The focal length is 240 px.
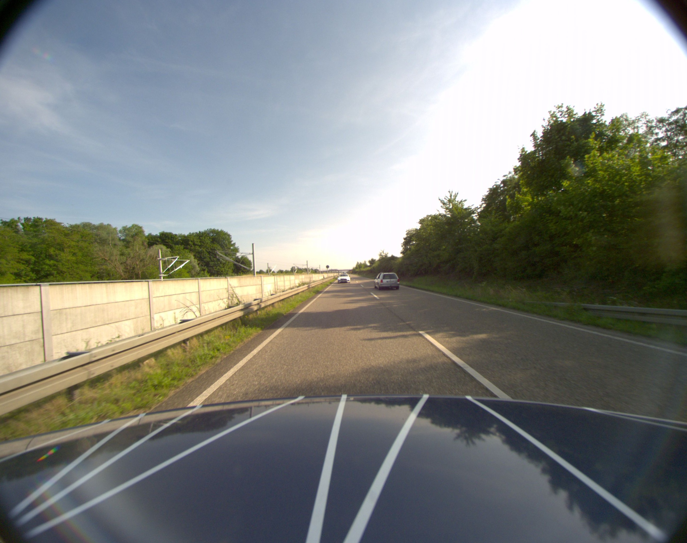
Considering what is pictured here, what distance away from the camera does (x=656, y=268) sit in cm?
775

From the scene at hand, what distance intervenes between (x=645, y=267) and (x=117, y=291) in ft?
72.7

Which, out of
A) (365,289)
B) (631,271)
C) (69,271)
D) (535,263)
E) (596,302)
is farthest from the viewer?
(69,271)

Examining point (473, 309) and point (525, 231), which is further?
point (525, 231)

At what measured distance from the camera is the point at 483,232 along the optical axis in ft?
64.6

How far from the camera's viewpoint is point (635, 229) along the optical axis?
856cm

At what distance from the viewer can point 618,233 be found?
29.3 feet

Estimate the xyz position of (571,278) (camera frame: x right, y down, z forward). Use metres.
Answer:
(10.83, 0.22, 11.54)

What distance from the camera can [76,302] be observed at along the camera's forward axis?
411 inches

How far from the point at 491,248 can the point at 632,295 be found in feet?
32.4

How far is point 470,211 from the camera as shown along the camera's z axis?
22.6 meters

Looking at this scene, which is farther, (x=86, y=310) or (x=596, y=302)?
(x=86, y=310)

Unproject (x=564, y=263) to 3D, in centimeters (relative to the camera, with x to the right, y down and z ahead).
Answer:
(1164, -54, 1280)

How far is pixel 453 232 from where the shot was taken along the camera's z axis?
22.4 metres

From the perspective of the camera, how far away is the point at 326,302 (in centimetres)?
1388

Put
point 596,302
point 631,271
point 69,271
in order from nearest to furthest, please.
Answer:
point 596,302 < point 631,271 < point 69,271

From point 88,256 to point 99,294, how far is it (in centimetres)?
6529

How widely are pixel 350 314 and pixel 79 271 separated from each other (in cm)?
7325

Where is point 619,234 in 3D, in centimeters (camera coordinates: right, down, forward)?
(1023, -149, 900)

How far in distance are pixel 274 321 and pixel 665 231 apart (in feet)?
43.2

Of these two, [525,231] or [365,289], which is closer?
[525,231]

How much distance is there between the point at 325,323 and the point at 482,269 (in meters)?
15.5

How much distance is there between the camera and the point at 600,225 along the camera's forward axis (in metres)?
9.17
